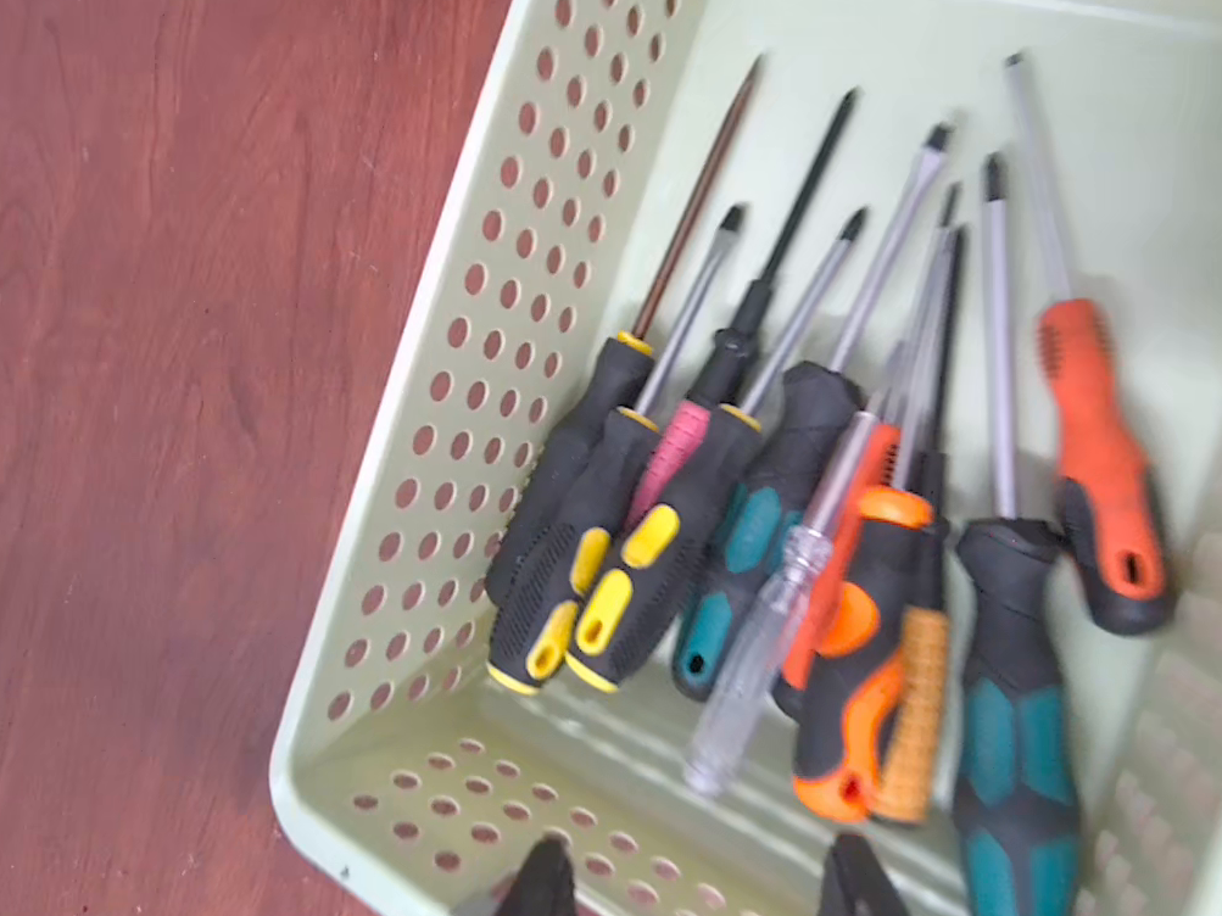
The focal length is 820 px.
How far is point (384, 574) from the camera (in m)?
0.230
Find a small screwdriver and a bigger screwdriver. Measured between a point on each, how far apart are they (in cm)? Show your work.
Small screwdriver: pixel (562, 564), depth ≈ 24.4 cm
Bigger screwdriver: pixel (821, 396), depth ≈ 24.3 cm
Offset in the image plane ≈ 9.0 cm
Depth offset = 24.4 - 24.3 = 0.1 cm
Straight-line distance = sqrt(offset in the image plane^2 + depth offset^2) = sqrt(9.0^2 + 0.1^2) = 9.0 cm
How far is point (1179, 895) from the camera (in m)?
0.159
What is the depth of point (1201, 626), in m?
0.197
